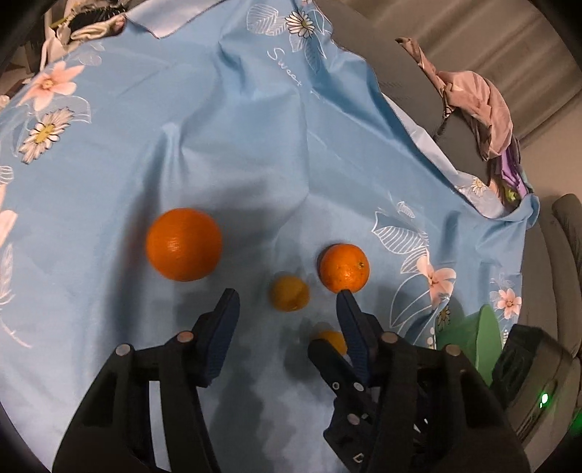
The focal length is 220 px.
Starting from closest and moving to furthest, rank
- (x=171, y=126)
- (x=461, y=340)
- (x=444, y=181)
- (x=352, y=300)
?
(x=352, y=300) → (x=171, y=126) → (x=461, y=340) → (x=444, y=181)

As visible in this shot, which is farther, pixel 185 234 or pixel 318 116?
pixel 318 116

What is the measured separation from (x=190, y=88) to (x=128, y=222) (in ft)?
0.614

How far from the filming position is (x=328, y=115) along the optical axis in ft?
1.049

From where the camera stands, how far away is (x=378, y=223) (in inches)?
8.13

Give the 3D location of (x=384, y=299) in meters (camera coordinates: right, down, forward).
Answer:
(0.096, 0.064, 0.210)

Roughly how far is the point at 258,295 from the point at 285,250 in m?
0.044

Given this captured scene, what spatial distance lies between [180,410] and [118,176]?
6.33 inches

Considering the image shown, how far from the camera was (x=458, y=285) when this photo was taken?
333 millimetres

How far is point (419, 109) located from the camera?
369 millimetres

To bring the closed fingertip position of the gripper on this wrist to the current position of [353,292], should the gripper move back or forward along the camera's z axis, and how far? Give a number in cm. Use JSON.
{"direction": "forward", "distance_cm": 4.0}

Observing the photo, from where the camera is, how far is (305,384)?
0.139 m

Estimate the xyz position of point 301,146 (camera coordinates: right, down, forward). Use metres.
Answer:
(0.009, -0.081, 0.187)

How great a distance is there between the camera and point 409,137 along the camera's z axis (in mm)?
396

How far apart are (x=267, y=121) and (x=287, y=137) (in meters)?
0.030

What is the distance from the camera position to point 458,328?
0.202 metres

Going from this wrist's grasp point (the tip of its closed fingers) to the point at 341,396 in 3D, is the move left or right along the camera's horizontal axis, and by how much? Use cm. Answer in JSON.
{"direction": "right", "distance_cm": 2.7}

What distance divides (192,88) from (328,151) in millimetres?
183

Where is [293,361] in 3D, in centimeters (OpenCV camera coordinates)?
(0.1, 8.9, 14.4)

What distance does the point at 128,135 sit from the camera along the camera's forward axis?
0.139 m

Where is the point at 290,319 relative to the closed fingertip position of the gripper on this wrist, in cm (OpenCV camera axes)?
(-0.1, 2.5, 2.6)

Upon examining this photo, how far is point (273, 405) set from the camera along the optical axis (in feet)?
0.398

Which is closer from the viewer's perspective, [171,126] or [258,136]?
[171,126]

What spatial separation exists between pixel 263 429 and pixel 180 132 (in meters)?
0.213

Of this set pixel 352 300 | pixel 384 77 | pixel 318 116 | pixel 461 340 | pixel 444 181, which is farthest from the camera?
pixel 444 181

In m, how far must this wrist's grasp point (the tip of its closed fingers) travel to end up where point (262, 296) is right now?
0.032
